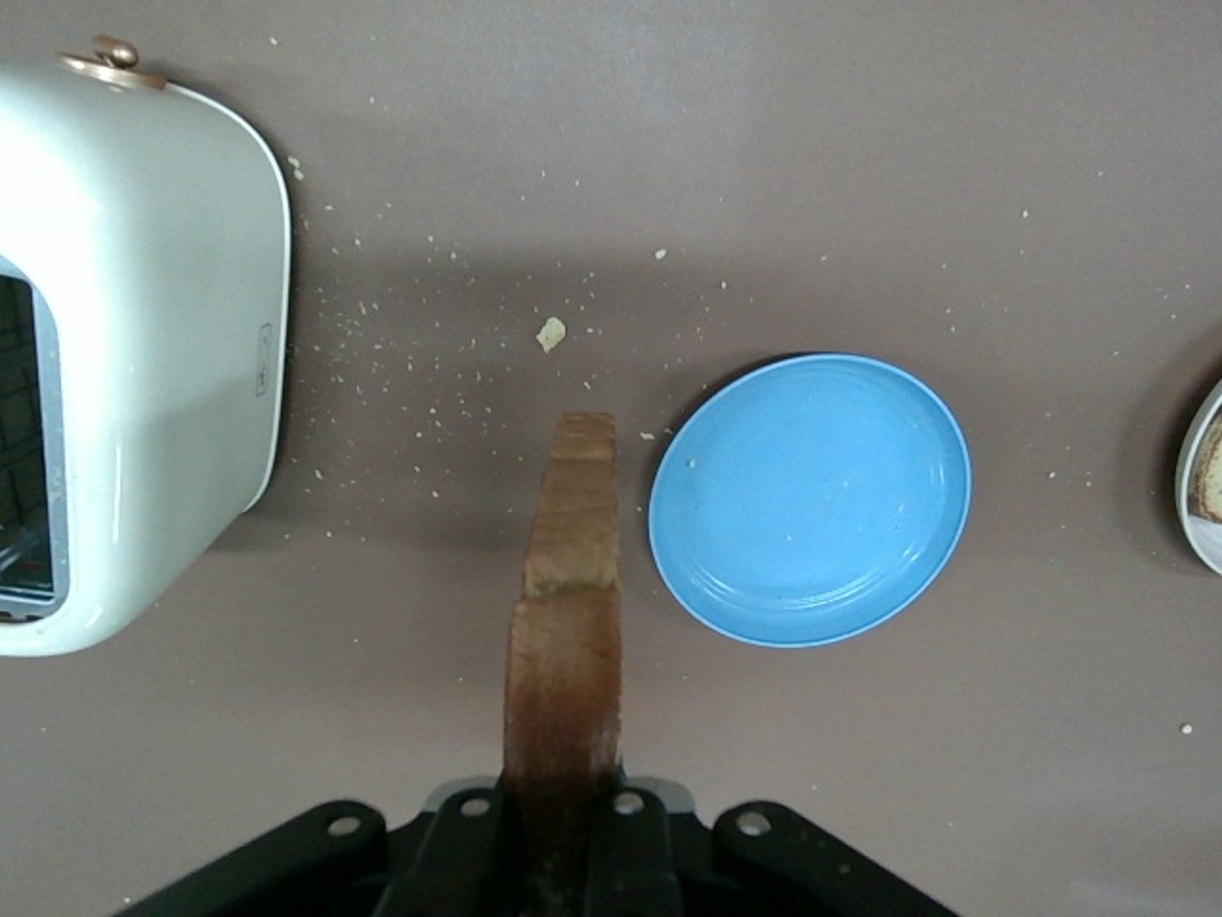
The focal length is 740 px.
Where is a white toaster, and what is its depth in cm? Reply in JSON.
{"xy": [142, 195], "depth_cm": 26.9}
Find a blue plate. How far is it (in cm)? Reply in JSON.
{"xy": [812, 491], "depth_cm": 46.4}
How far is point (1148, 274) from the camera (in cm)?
42.6
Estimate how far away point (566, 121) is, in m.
0.377
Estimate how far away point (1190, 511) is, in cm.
46.9
